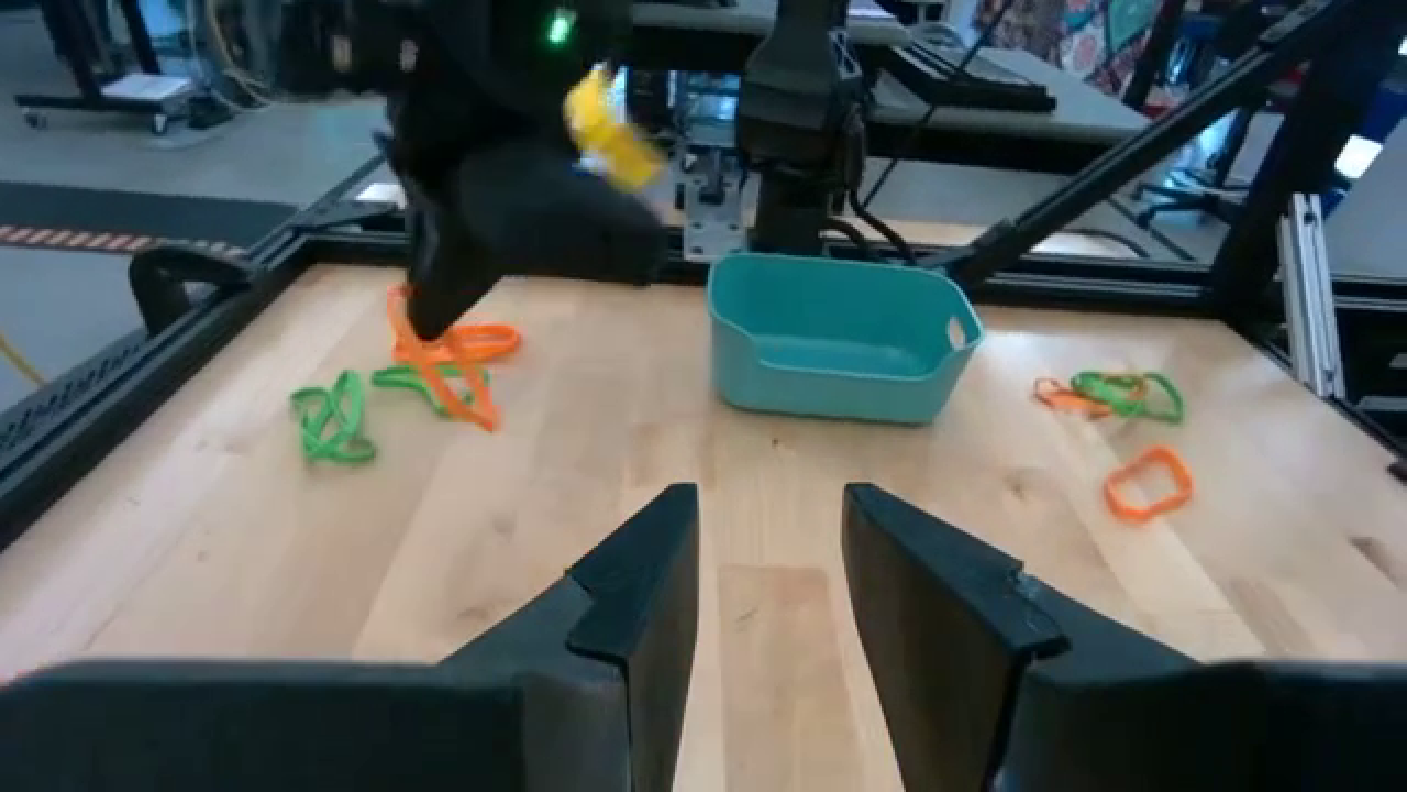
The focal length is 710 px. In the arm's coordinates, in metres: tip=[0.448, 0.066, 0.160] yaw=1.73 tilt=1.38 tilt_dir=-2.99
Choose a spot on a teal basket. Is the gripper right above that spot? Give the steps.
Teal basket: pixel (840, 337)
Going straight down, the gripper lands: below the image
Offset right in the image ≈ 0.083 m
Offset up in the image ≈ 0.344 m
Image right, in the arm's axes = (cos(yaw), sin(yaw)) = (cos(1.73), sin(1.73)) = (-0.159, 0.987)
Image up, in the arm's axes = (-sin(yaw), cos(yaw)) = (-0.987, -0.159)
Move = offset right × image right + offset up × image up = 0.083 × (-0.159, 0.987) + 0.344 × (-0.987, -0.159) = (-0.353, 0.027) m
New position = tip + move = (0.448, 0.066) + (-0.353, 0.027) = (0.095, 0.093) m
Distance to move = √((-0.353)² + 0.027²) = 0.354 m
Lined up (within 0.02 m)? 0.354 ≥ 0.02, so no
